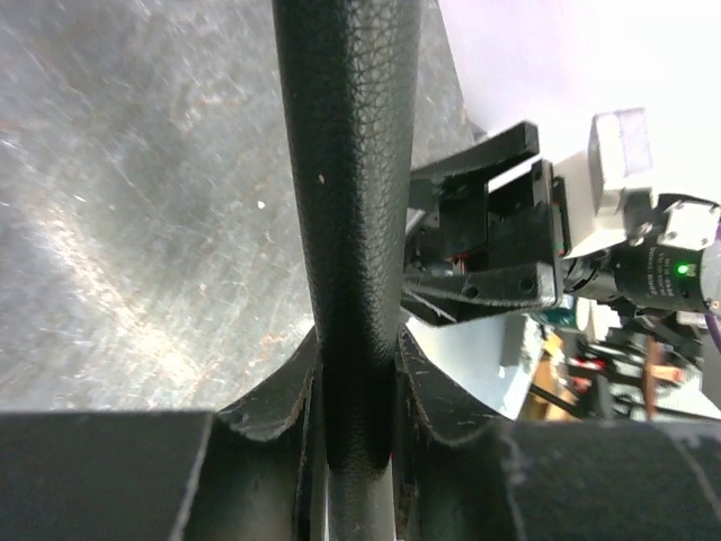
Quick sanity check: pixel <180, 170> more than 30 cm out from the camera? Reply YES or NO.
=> YES
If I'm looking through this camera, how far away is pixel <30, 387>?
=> Pixel <30, 387> sits about 29.0 cm away.
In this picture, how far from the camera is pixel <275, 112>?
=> About 43.7 cm.
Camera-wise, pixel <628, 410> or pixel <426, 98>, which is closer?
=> Pretty sure it's pixel <426, 98>.
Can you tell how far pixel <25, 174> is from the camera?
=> It's roughly 28.3 cm from the lens.
